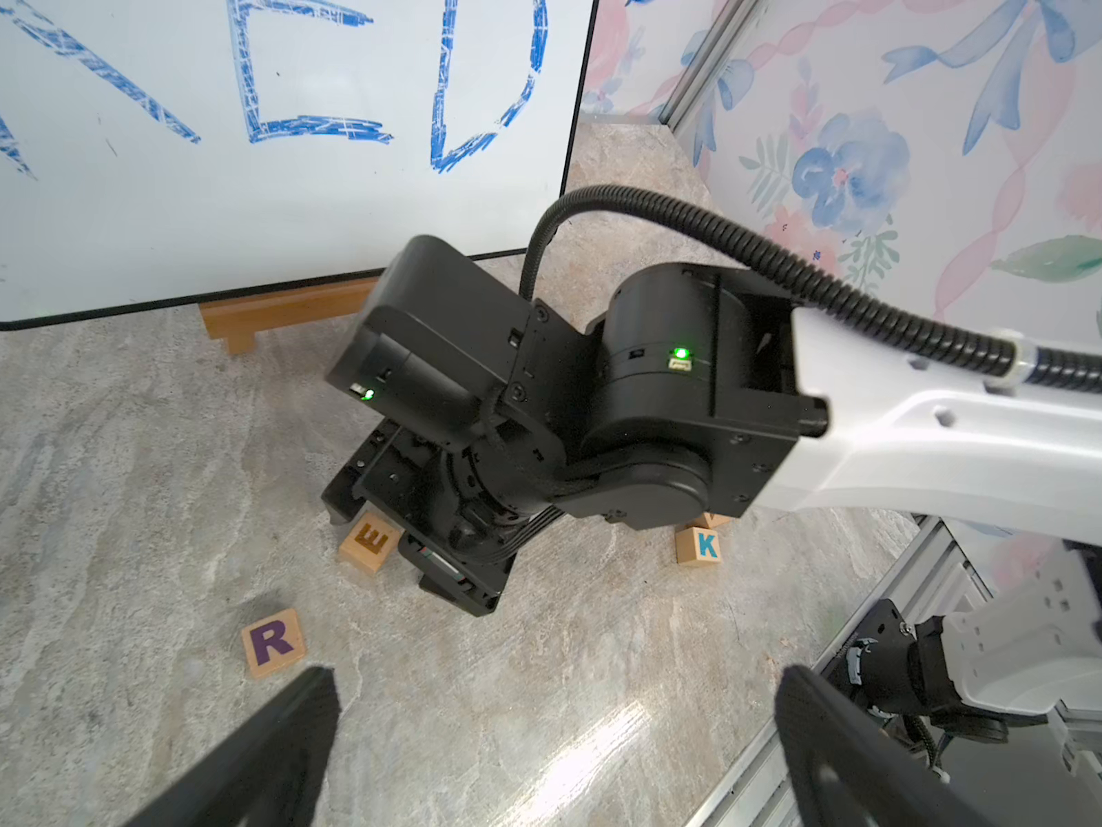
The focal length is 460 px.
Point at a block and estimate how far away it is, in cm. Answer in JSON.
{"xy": [273, 639], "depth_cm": 28.0}
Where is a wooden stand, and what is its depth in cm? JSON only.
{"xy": [236, 317], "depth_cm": 32.0}
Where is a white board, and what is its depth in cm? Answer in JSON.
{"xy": [153, 153], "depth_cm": 25.7}
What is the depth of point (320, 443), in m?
0.361
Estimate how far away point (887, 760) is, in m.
0.067
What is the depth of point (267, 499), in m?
0.332
